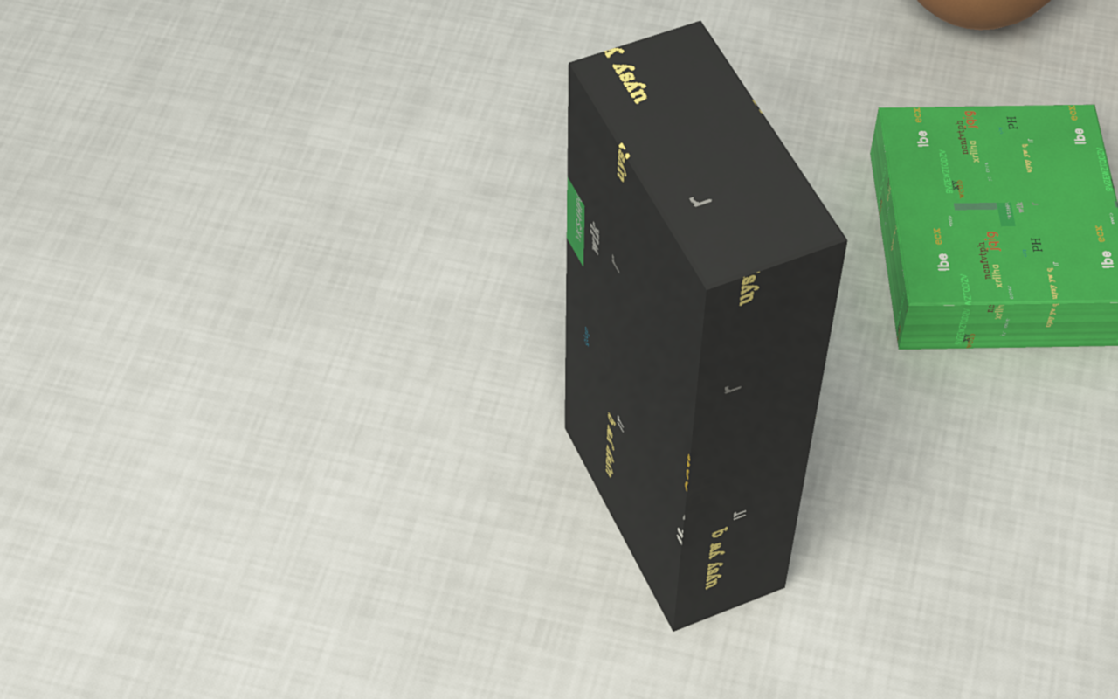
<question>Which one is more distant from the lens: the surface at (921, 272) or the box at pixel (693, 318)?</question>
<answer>the surface at (921, 272)</answer>
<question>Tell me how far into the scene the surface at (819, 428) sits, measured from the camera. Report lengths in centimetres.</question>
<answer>approximately 70.4cm</answer>
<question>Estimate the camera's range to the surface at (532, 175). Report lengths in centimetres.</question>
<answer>approximately 76.9cm</answer>
